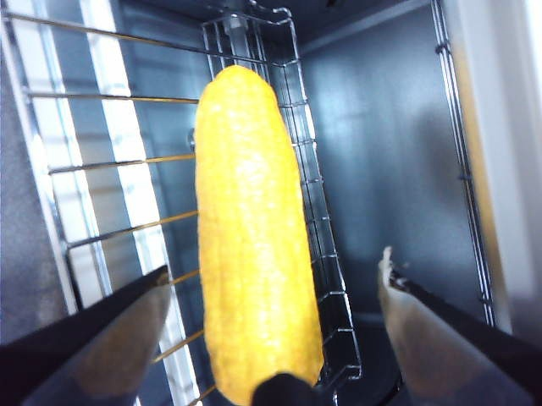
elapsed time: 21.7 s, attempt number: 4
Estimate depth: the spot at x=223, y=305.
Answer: 99mm
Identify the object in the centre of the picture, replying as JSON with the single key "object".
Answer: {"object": "ear of corn"}
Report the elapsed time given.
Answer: 21.7 s
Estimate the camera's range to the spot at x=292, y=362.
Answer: 109mm
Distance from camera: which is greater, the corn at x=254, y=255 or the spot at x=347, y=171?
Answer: the spot at x=347, y=171
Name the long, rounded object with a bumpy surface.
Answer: It looks like an ear of corn.
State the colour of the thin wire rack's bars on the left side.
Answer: Silvery metallic, with some golden reflections.
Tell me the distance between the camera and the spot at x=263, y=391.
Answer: 105mm
